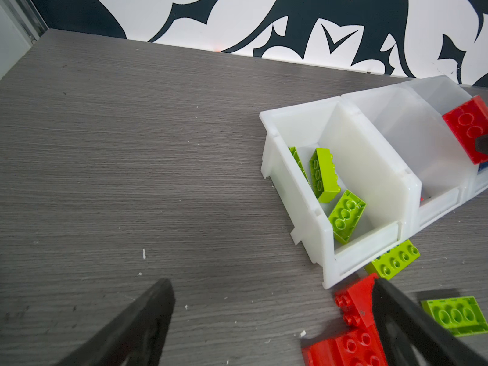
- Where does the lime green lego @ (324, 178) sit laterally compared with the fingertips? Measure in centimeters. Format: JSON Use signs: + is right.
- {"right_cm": 7.2}
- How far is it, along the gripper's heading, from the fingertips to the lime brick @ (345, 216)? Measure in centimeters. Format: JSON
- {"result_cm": 15.0}
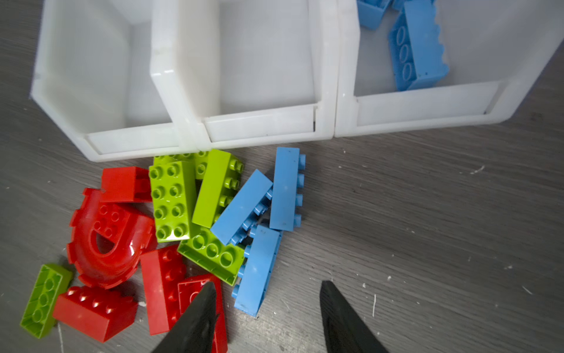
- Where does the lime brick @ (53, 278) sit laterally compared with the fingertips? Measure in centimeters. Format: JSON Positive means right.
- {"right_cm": -23.4}
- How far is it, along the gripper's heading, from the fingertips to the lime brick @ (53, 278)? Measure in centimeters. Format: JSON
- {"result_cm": 8.7}
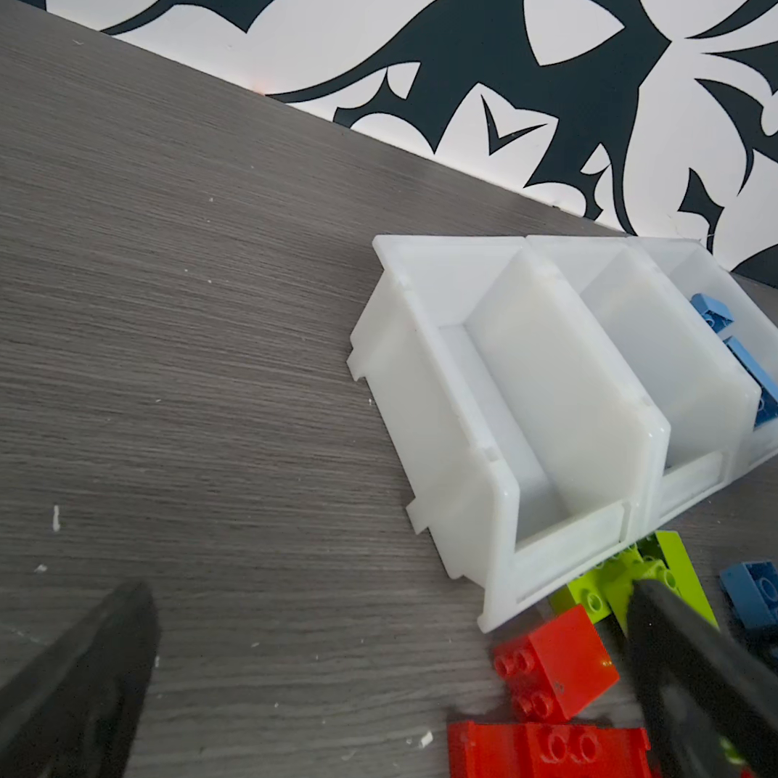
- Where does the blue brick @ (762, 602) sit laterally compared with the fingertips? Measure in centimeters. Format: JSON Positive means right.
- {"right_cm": 23.5}
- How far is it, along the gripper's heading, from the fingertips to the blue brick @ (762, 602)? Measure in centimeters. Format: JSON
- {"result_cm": 13.5}
